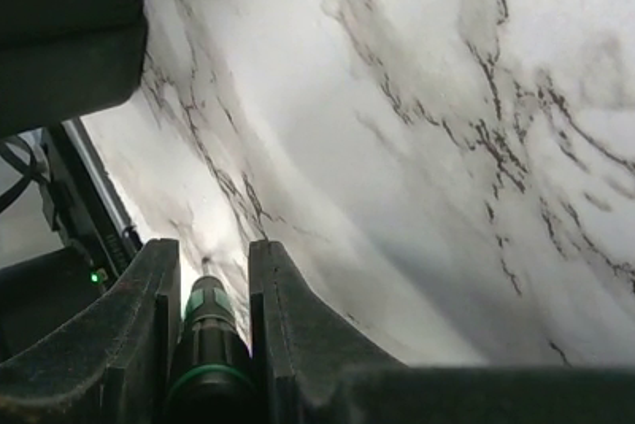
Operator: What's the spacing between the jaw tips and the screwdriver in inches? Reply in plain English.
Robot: 2.4 in away.
